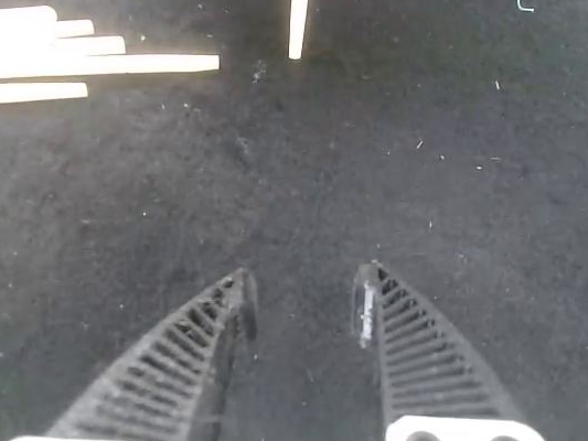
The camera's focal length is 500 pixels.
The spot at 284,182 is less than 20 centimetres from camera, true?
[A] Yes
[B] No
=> [A] Yes
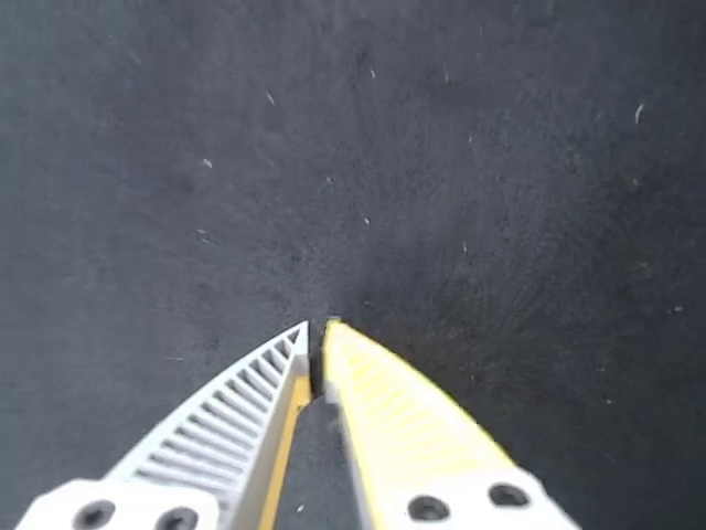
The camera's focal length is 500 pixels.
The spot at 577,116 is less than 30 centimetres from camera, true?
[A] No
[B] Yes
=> [B] Yes
